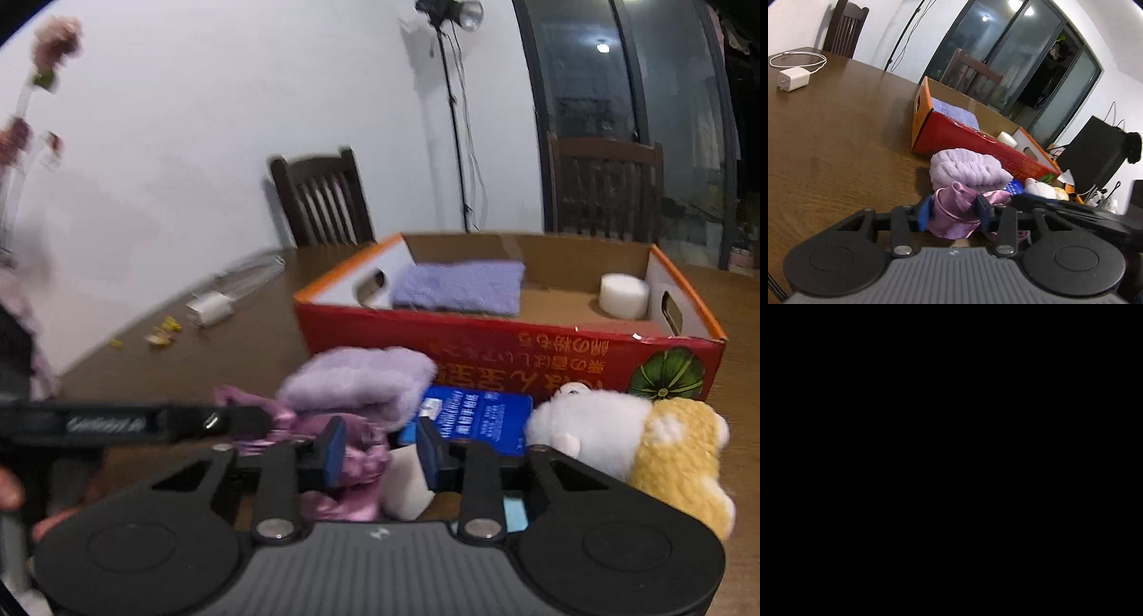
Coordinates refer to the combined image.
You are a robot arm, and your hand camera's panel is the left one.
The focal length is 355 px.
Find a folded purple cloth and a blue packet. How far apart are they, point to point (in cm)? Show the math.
Folded purple cloth: at (461, 287), depth ≈ 37.6 cm
Blue packet: at (480, 418), depth ≈ 20.0 cm
Gap across the image ≈ 10.9 cm
Depth gap = 37.6 - 20.0 = 17.6 cm
Distance = √(gap across the image² + depth gap²) = √(10.9² + 17.6²) = 20.7 cm
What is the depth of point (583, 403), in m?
0.162
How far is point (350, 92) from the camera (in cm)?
106.2
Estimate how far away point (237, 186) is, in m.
0.748
